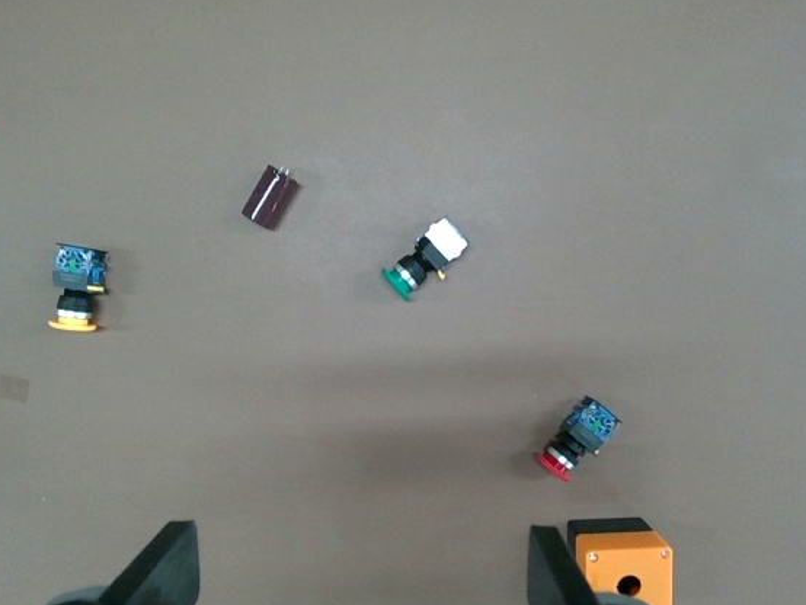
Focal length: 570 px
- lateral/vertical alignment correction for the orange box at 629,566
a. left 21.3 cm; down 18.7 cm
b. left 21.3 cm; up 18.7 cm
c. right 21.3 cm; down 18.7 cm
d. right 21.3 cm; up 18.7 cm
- c
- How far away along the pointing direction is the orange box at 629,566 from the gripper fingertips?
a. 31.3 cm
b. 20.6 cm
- a
